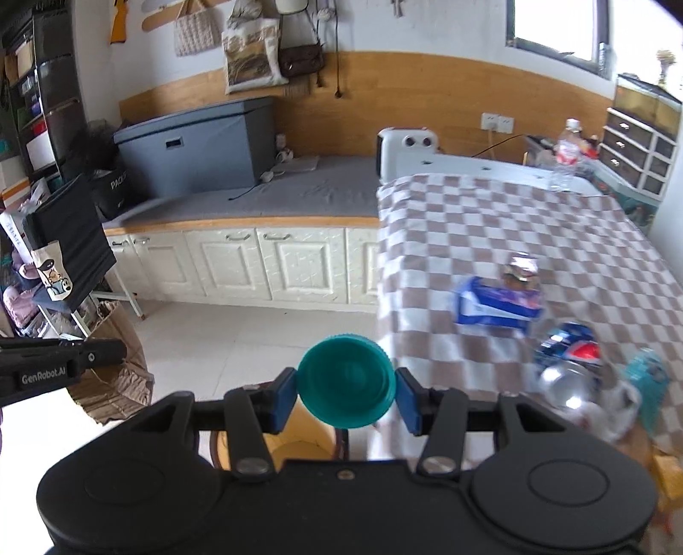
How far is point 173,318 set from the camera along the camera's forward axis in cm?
142.6

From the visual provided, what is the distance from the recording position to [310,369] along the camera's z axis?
13.5cm

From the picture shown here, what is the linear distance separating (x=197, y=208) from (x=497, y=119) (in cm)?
141.7

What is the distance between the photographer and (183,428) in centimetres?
6.9

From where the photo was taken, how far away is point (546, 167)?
1060mm

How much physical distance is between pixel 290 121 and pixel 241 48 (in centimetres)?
45.8

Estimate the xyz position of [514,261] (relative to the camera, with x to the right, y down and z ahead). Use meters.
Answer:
(0.250, -0.053, 0.433)

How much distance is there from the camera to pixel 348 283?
1.300 meters

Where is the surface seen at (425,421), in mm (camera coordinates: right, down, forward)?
(25, 40, 95)

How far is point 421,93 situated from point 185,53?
120.1 centimetres

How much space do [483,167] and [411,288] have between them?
604 mm

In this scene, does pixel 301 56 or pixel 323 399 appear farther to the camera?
pixel 301 56

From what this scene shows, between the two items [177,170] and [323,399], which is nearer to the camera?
[323,399]

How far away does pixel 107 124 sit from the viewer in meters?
1.090

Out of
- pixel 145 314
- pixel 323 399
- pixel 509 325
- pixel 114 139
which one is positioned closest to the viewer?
pixel 323 399

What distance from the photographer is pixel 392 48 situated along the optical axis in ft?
3.572

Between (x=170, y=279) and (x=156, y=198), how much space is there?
0.405 m

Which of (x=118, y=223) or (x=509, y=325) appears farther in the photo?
(x=118, y=223)

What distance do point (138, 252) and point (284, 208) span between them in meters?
0.812

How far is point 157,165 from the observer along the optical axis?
117.2cm

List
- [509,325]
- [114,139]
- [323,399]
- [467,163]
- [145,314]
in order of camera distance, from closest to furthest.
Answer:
[323,399] → [509,325] → [467,163] → [114,139] → [145,314]

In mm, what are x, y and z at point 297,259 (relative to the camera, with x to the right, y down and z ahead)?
(-199, -145, 1238)

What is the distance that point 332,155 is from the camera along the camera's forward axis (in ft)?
4.850
